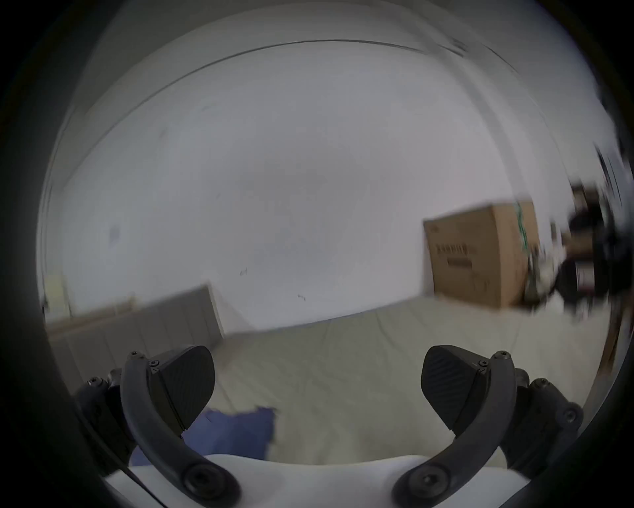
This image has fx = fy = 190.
### Depth estimate for the point at <364, 294>, please. I need it in cm. Number only.
115.2

### Using depth, how far is the point at <441, 244> from the point at <182, 256>? I need it in cm. Number only.
172.5

### Say how far the point at <364, 294> is from the point at <360, 165>. I need it in cm. Number only.
84.2

### how far is it the point at <172, 323> to the point at <337, 257>
I need it in cm. Number only.
97.1

### If you measured from the camera, how much farther would the point at <387, 302> be than the point at <172, 323>? I need it in cm. Number only.
51.6

### What's the range from the camera to the point at <441, 244>? I need it in cm. Number only.
101.4

